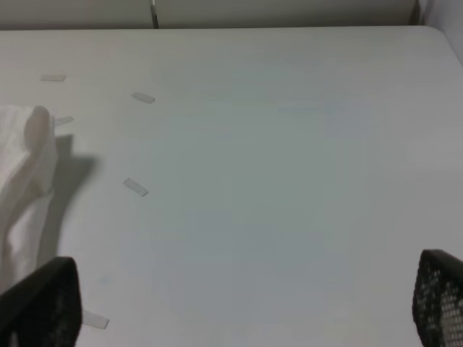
<question>Distance from the end of the fingers to the shirt located at (x=22, y=180), please. A rough figure will do. Reply in plain English.</question>
<answer>Looks like 36 centimeters.</answer>
